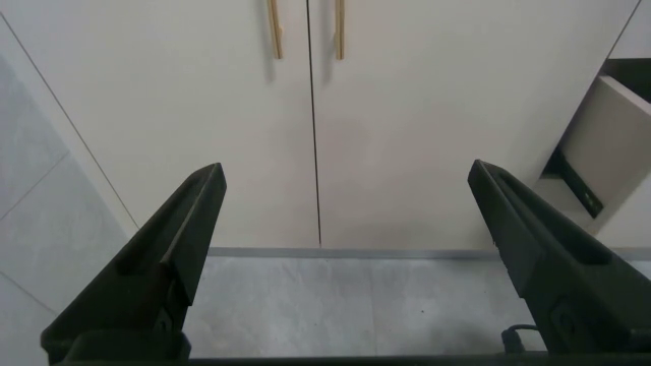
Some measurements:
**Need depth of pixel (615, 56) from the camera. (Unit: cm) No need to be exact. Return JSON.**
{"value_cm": 45}

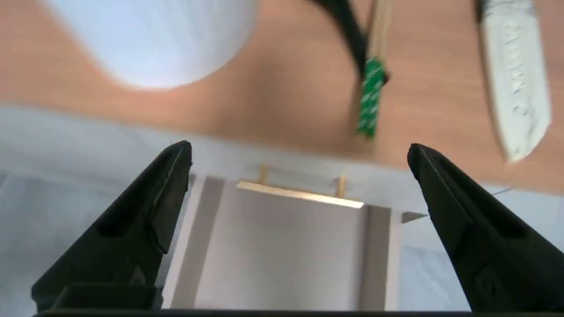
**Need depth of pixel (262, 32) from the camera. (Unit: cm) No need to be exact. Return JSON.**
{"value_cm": 27}

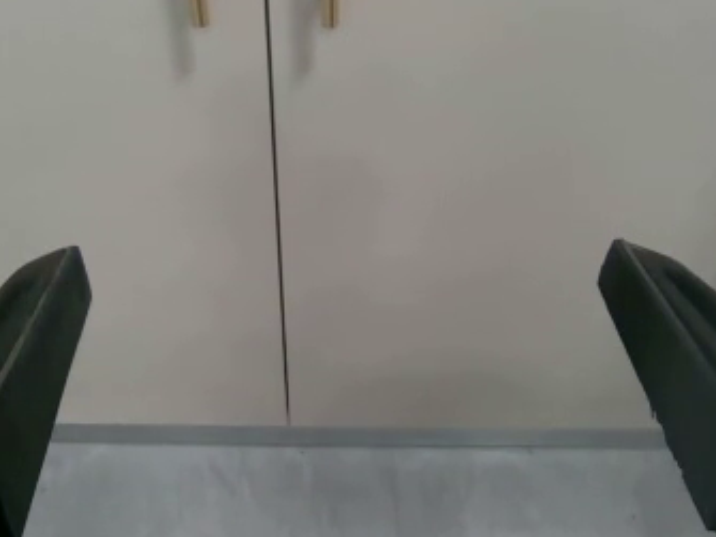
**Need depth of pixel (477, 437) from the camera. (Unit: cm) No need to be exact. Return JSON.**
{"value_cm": 85}

